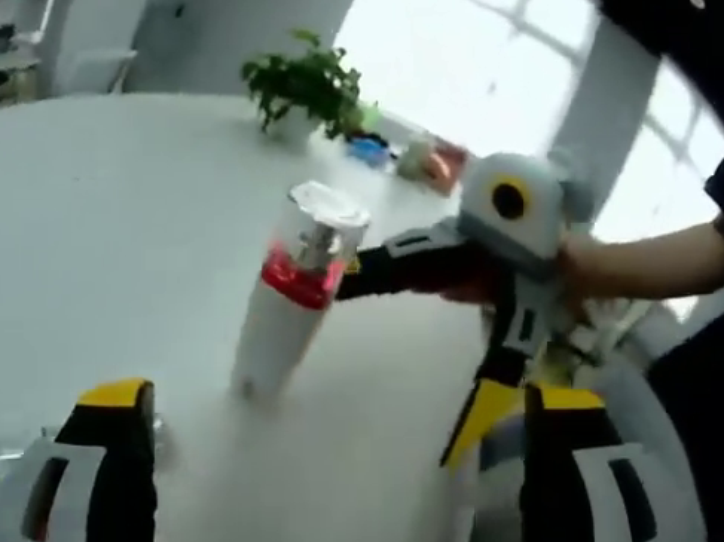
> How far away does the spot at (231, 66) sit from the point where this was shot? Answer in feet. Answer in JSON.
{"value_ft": 7.2}
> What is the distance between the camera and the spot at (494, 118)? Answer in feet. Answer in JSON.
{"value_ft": 6.6}
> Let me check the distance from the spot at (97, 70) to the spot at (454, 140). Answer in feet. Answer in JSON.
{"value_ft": 9.6}
